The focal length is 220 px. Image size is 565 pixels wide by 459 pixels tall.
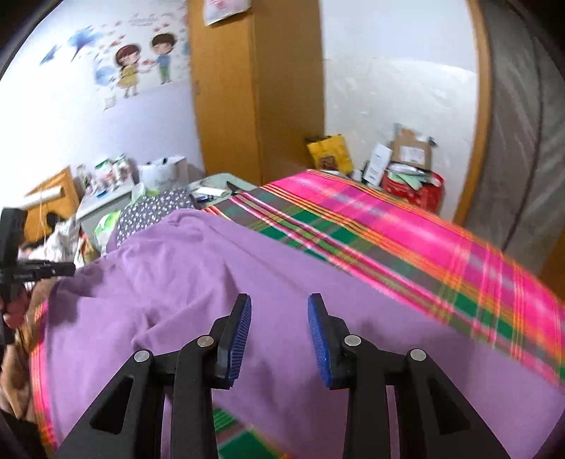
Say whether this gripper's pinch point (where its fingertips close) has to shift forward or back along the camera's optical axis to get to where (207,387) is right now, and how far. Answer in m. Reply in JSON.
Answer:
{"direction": "back", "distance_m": 0.072}

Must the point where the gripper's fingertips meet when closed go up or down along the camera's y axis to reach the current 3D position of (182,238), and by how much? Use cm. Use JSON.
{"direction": "up", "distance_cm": 4.3}

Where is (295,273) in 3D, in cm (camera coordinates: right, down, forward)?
(1.5, 3.5, 24.9)

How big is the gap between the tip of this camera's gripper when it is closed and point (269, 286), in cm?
11.2

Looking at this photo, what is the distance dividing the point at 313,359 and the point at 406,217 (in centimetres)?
31.1

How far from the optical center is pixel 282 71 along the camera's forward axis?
0.903 metres

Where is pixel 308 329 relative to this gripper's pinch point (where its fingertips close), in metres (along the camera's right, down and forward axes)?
(0.024, 0.046, 0.066)

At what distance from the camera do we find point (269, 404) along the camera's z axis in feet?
0.448

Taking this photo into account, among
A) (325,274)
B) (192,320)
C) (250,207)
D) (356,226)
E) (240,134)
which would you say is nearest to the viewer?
(192,320)

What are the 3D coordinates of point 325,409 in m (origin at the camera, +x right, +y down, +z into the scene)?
(0.034, 0.131, 0.132)

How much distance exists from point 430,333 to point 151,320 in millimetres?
297

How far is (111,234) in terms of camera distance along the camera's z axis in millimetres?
496

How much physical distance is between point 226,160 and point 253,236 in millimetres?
1097

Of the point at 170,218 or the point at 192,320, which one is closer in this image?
the point at 192,320

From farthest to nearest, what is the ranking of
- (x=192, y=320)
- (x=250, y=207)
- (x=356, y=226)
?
1. (x=250, y=207)
2. (x=356, y=226)
3. (x=192, y=320)

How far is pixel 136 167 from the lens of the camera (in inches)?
51.59

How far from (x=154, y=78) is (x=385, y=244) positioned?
1.799 meters

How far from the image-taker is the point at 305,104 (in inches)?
44.15

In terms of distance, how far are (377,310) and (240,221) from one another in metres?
0.256

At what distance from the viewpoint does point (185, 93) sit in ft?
4.206

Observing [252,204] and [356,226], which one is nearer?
[356,226]

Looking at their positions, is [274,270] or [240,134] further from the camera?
[240,134]

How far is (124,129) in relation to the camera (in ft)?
3.619

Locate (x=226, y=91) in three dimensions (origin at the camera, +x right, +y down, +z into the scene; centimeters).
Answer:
(-29.8, -80.7, 92.7)

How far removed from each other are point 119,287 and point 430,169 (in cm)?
131.1

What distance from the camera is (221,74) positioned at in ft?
2.847

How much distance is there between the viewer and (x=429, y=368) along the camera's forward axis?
0.177 feet
